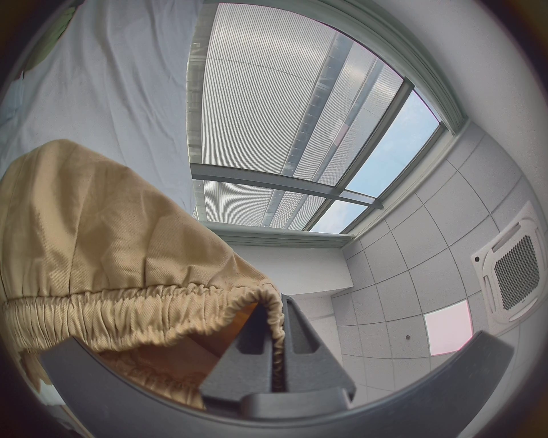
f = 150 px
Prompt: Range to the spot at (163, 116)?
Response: 52.3 centimetres

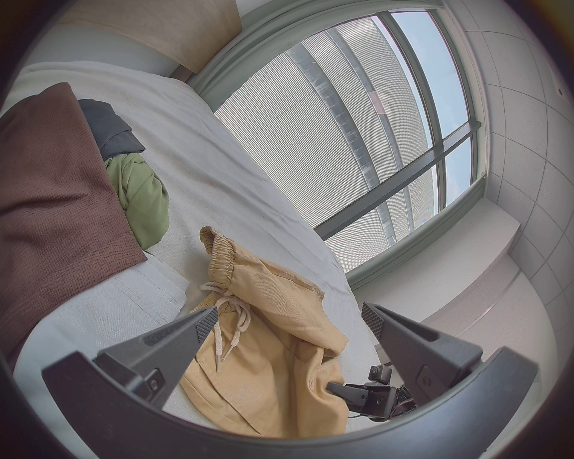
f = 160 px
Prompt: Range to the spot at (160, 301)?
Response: 12.1 centimetres

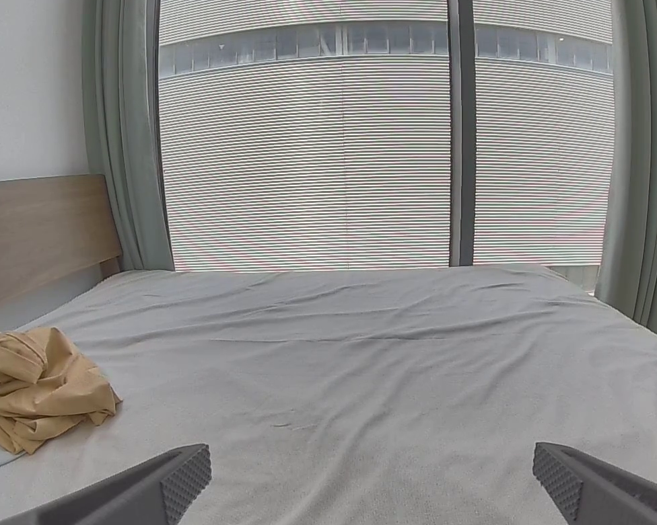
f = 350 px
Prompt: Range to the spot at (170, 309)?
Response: 109.4 centimetres

